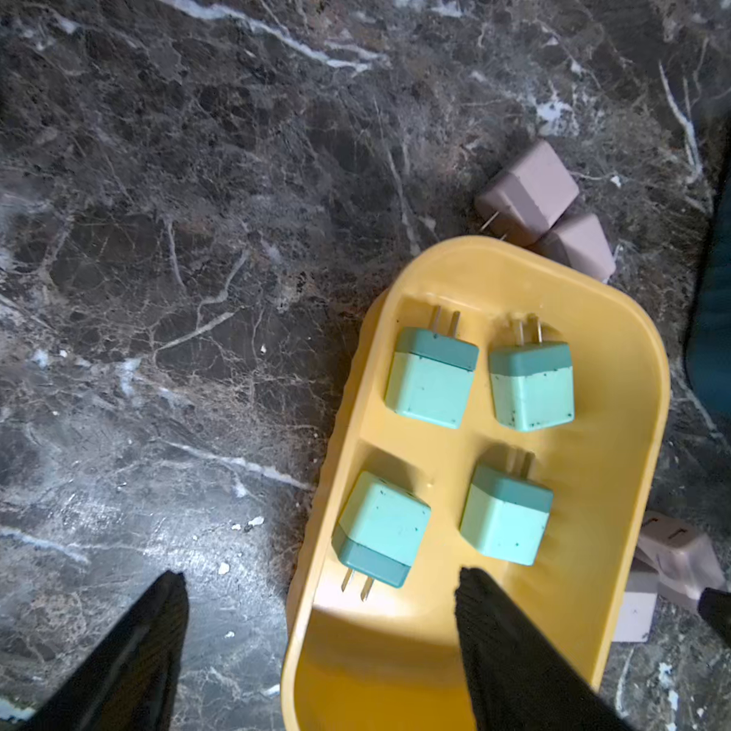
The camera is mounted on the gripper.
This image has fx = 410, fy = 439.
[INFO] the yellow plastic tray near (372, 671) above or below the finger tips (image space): below
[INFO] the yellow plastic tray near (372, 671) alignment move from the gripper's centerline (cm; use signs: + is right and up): (3.2, -17.9)
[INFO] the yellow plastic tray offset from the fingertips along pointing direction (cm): 7.7
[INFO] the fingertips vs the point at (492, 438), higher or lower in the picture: lower
